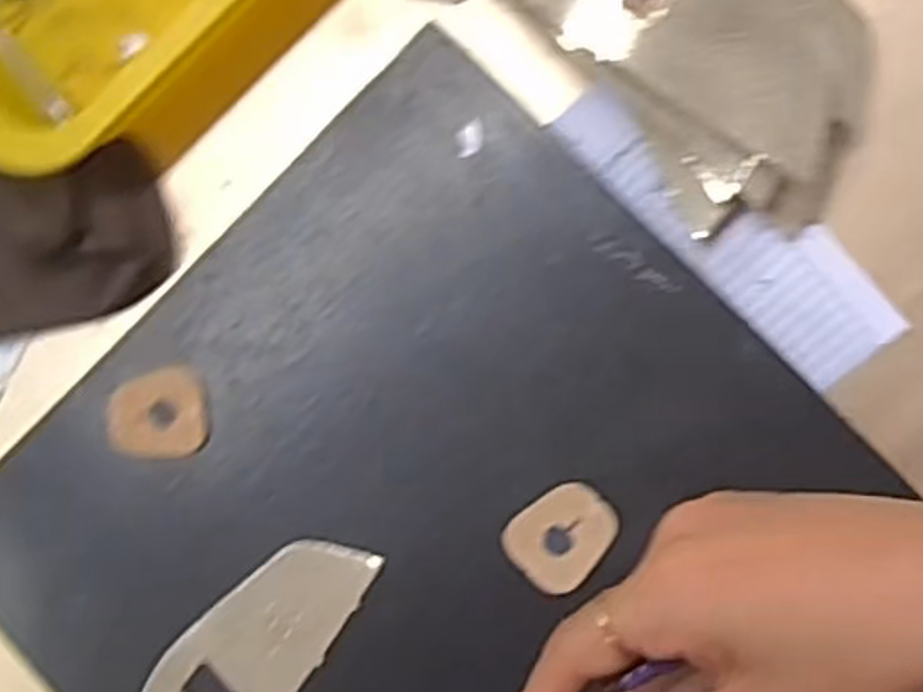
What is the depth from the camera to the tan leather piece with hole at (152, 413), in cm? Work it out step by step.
Opposite edges: (105, 413), (209, 413)
True size parallel to the image plane ≈ 4.2 cm
Size in the image = 209 − 105 = 104 px
Focal length ≈ 1070 px
Depth = focal length × true size ÷ size in the image = 1070 × 4.2 ÷ 104 = 43.2 cm
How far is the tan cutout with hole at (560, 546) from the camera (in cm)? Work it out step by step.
Opposite edges: (522, 576), (602, 496)
True size parallel to the image plane ≈ 4.3 cm
Size in the image = √((602 − 522)² + (576 − 496)²) = 113 px
Depth = focal length × true size ÷ size in the image = 1070 × 4.3 ÷ 113 = 40.7 cm
